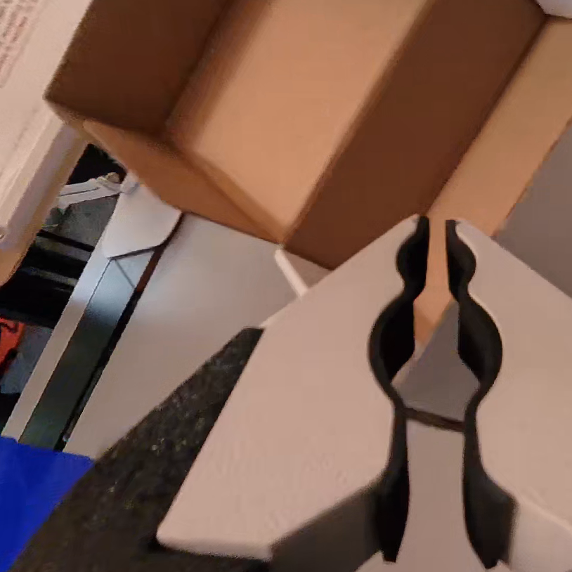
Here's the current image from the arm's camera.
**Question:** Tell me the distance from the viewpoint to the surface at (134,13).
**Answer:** 11 inches.

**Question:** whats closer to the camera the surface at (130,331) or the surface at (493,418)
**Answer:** The surface at (493,418).

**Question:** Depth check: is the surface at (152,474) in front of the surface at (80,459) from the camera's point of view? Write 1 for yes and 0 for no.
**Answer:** 1

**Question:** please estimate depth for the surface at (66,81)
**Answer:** 11 inches.

